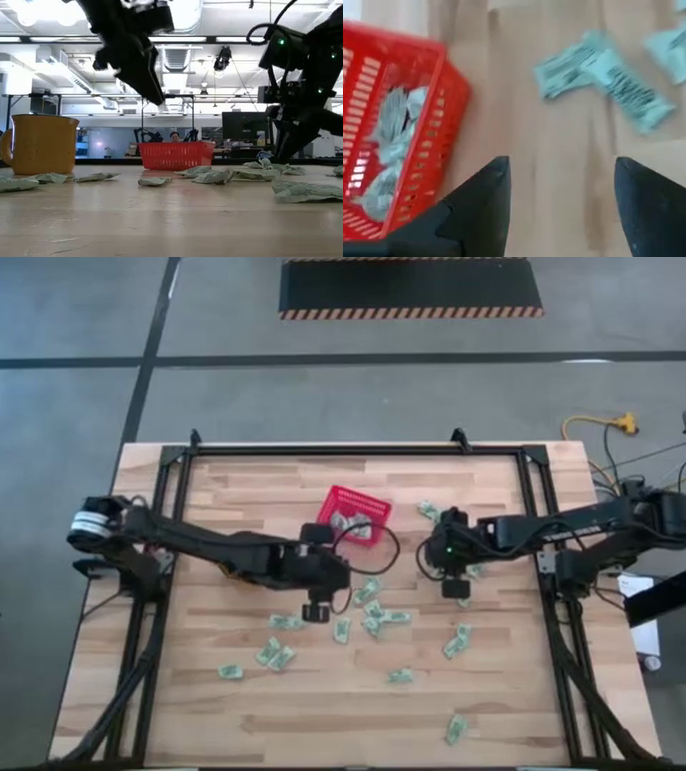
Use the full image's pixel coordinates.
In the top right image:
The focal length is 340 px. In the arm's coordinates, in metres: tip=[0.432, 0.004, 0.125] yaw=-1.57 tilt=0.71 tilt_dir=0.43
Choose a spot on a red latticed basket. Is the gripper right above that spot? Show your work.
Red latticed basket: pixel (352, 146)
Going straight down, the gripper lands at: (611, 190)
Gap right in the picture ≈ -0.204 m
Gap up in the picture ≈ 0.039 m
Picture right, in the arm's axes = (cos(yaw), sin(yaw)) = (cos(-1.57), sin(-1.57)) = (0.001, -1.000)
Picture up, in the arm's axes = (-sin(yaw), cos(yaw)) = (1.000, 0.001)
Move = gap right × picture right + gap up × picture up = -0.204 × (0.001, -1.000) + 0.039 × (1.000, 0.001) = (0.039, 0.204) m
New position = tip + move = (0.432, 0.004) + (0.039, 0.204) = (0.471, 0.208) m
Length of the move = √(0.039² + 0.204²) = 0.208 m
Lined up (within 0.02 m)? 0.208 ≥ 0.02, so no
